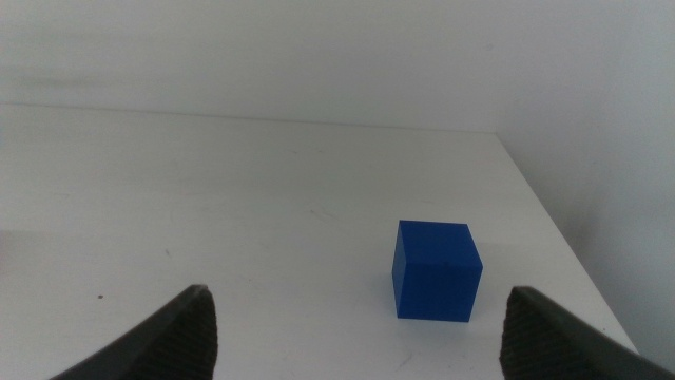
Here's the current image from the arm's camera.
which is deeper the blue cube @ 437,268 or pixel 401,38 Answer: pixel 401,38
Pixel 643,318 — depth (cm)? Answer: 51.2
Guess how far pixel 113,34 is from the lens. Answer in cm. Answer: 60.3
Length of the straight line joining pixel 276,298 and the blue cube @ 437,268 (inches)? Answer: 4.7
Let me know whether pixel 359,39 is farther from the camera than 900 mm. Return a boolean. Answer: False
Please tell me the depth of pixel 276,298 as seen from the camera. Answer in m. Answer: 0.353
